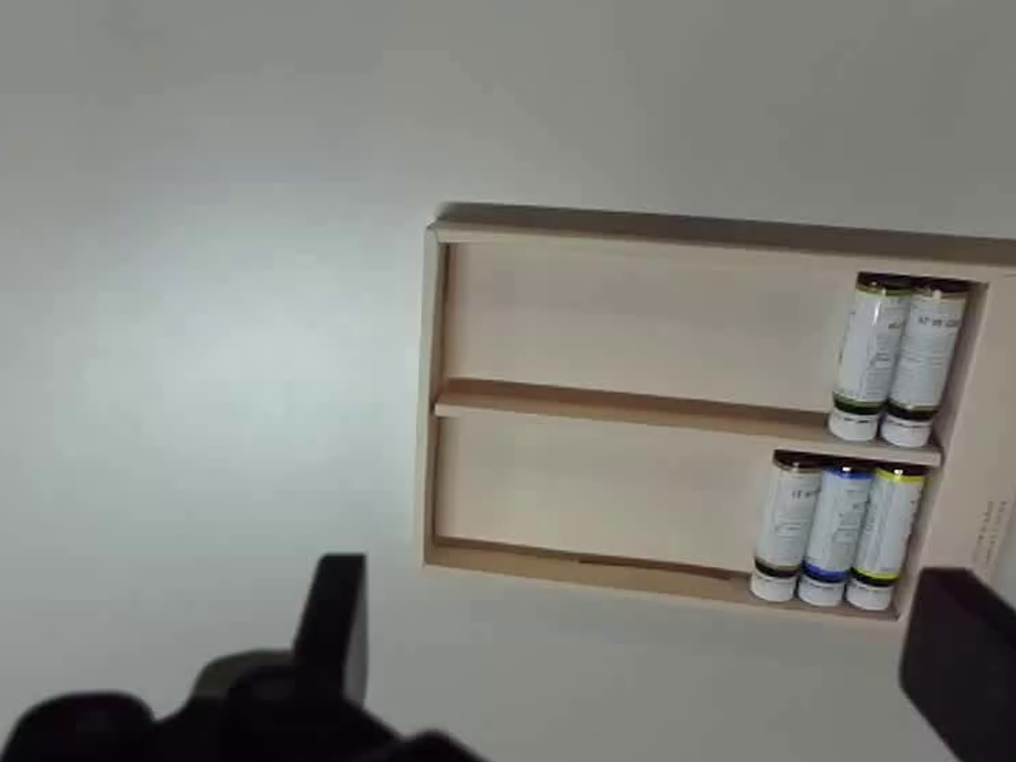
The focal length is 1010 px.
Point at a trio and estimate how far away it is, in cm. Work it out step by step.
Pixel: (838, 532)
Edge pixels: (760, 523), (907, 540)
Size in pixels = sqrt((907 - 760)^2 + (540 - 523)^2) = 148 px
Real size: about 7.1 cm
Depth = focal length * real size / size in pixels = 1010 * 7.1 / 148 = 48.5 cm
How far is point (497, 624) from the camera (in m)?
0.571
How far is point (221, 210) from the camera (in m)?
0.495
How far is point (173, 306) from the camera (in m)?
0.518
